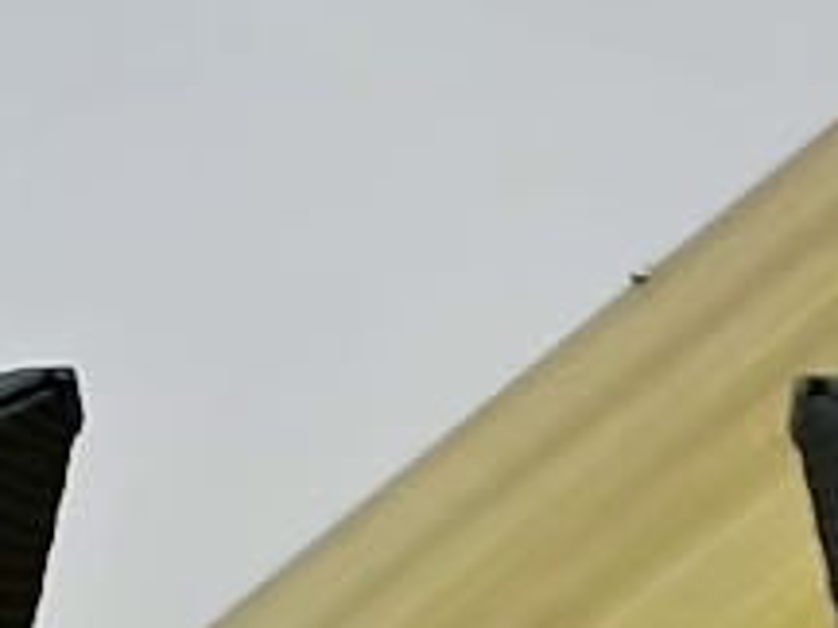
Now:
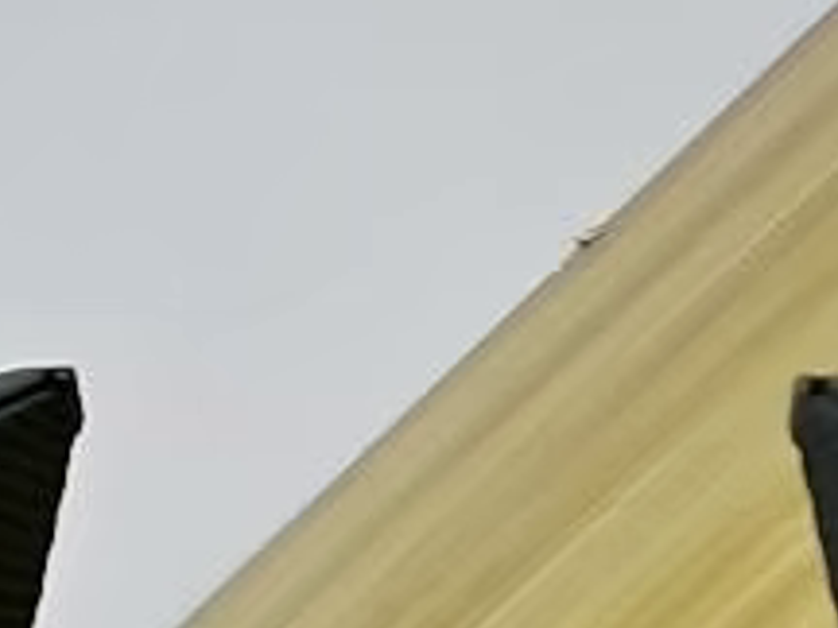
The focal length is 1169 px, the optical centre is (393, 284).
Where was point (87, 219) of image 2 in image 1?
[130, 216]
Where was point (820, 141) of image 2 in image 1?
out of view
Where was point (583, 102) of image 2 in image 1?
[648, 137]
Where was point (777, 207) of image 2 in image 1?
out of view
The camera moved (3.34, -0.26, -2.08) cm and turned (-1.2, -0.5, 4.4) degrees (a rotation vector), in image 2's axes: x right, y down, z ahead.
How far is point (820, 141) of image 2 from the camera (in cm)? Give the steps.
In image 1: out of view, so can't triangulate
Depth by eye ≈ 56.8 cm
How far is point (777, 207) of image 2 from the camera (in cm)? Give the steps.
In image 1: out of view, so can't triangulate
Depth by eye ≈ 54.7 cm
